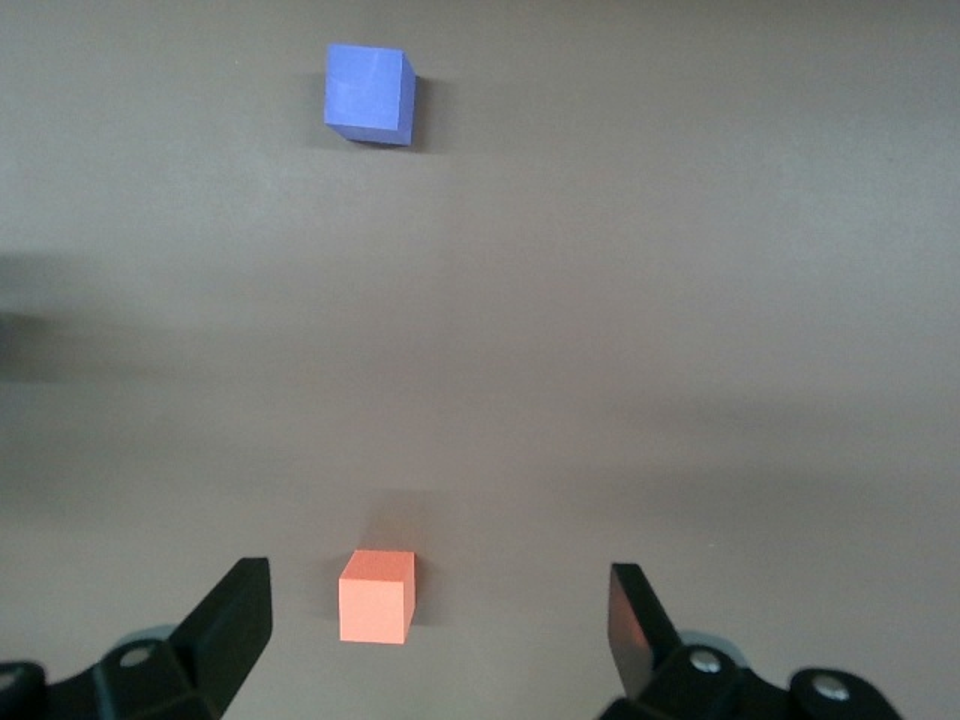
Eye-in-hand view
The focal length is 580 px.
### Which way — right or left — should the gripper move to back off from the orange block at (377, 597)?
right

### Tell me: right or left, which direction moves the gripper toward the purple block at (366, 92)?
left

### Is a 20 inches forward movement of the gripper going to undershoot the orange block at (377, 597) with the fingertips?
No

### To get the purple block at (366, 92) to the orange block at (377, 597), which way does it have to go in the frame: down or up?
down

